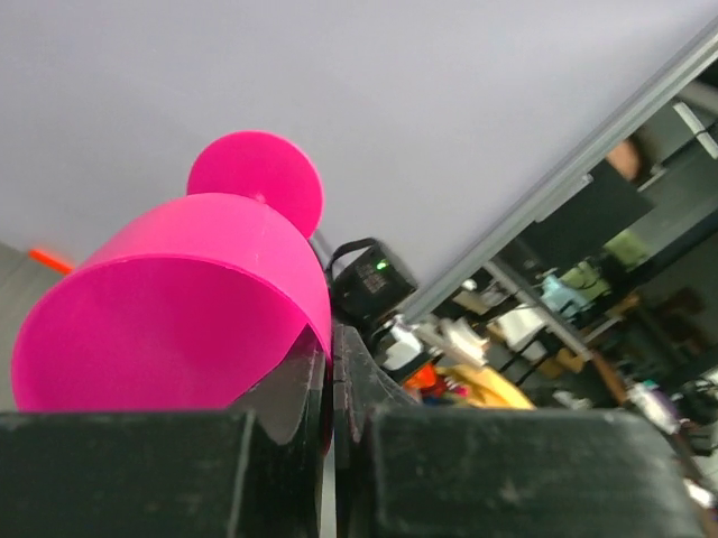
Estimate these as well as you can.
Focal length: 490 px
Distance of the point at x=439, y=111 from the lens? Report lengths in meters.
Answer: The point at x=439, y=111 sits about 0.695 meters away.
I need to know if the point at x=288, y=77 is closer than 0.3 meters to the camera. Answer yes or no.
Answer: no
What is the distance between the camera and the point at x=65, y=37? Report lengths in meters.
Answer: Somewhere near 0.604 meters.
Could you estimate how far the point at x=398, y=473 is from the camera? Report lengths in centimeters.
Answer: The point at x=398, y=473 sits about 3.2 centimeters away.
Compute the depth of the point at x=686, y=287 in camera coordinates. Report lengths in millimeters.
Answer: 3731 millimeters.
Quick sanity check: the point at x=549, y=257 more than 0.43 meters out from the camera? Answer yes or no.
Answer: yes
